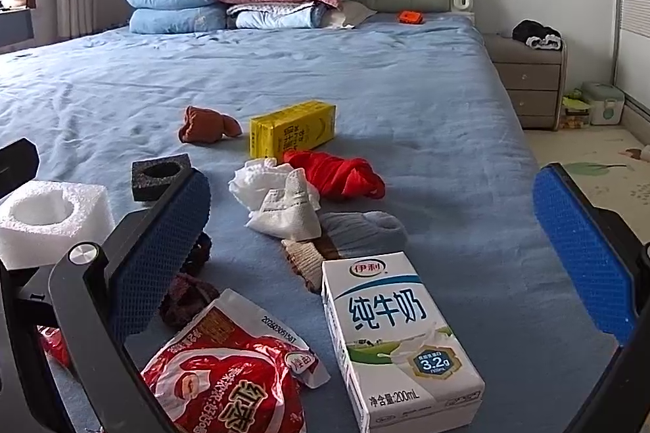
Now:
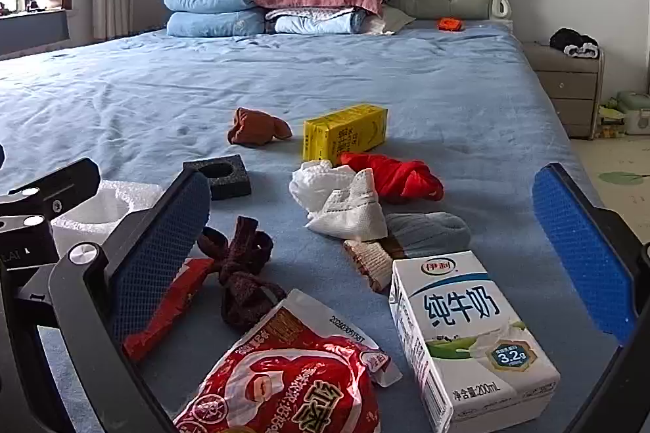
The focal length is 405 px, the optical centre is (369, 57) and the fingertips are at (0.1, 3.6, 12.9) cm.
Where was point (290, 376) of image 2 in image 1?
[217, 375]
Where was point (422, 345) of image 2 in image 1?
[344, 349]
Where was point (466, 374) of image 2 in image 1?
[384, 380]
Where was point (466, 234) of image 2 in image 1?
[401, 234]
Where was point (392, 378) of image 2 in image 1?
[320, 379]
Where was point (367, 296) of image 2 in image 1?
[302, 296]
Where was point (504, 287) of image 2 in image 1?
[434, 290]
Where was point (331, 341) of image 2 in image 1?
[261, 342]
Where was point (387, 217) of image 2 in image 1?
[321, 216]
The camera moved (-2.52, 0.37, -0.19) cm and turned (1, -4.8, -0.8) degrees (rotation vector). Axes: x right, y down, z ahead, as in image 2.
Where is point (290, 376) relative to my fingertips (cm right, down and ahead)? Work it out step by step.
Same point in image 1: (217, 375)
Lens distortion: too large to triangulate
Estimated depth ≈ 13.7 cm
Right of the camera ≈ -3.5 cm
Down from the camera ≈ 14.3 cm
From the fingertips = (right, down, depth) - fingertips = (-3.5, 14.3, 13.7) - (0.1, 3.6, 12.9) = (-3.6, 10.7, 0.8) cm
If I closed now, would that point be between the fingertips? no
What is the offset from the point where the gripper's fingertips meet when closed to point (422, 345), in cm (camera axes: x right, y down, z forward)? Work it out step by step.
Same point in image 1: (344, 349)
Lens distortion: too large to triangulate
Estimated depth ≈ 14.8 cm
Right of the camera ≈ 2.4 cm
Down from the camera ≈ 13.1 cm
From the fingertips = (right, down, depth) - fingertips = (2.4, 13.1, 14.8) - (0.1, 3.6, 12.9) = (2.3, 9.5, 1.9) cm
If I closed now, would that point be between the fingertips? no
